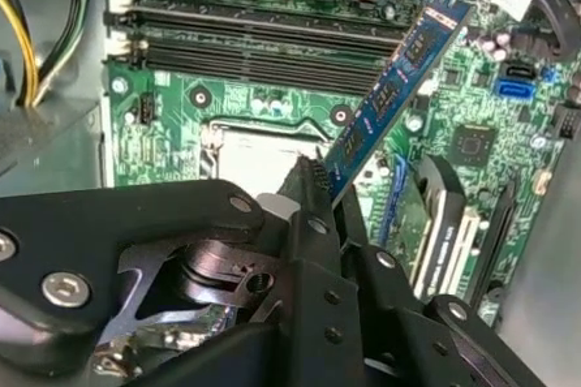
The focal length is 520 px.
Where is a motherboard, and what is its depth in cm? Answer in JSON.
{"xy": [244, 61], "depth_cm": 25.9}
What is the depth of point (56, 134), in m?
0.242
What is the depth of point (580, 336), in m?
0.243
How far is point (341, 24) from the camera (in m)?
0.245
